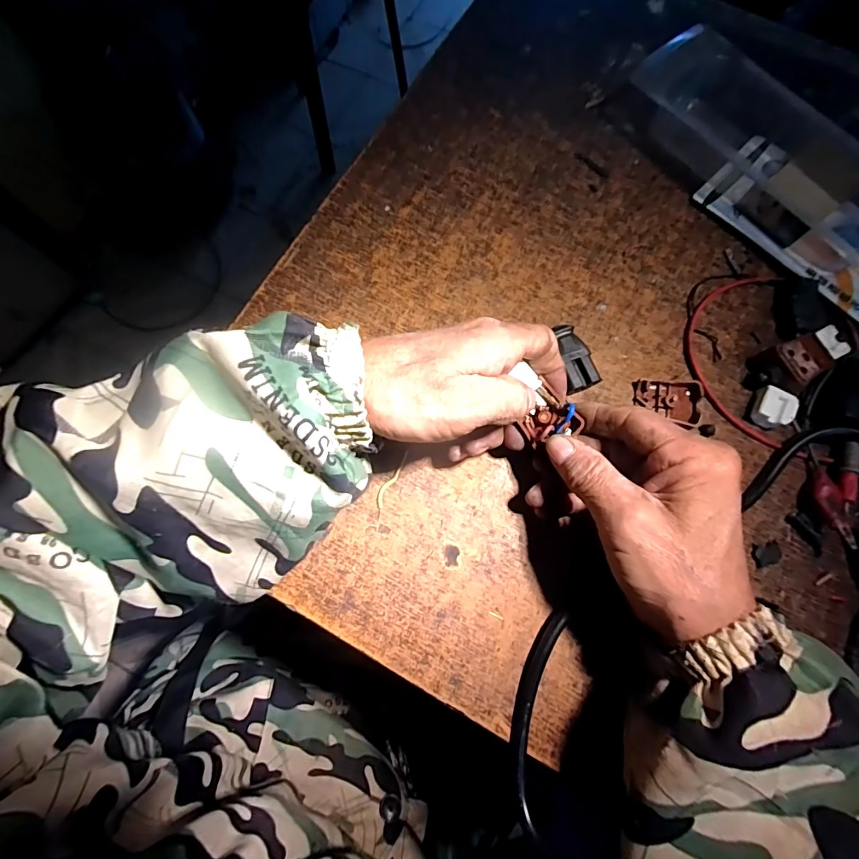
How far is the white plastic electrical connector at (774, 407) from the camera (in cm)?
29.3
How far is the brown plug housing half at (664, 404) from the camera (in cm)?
29.5
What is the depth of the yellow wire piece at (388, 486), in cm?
28.1
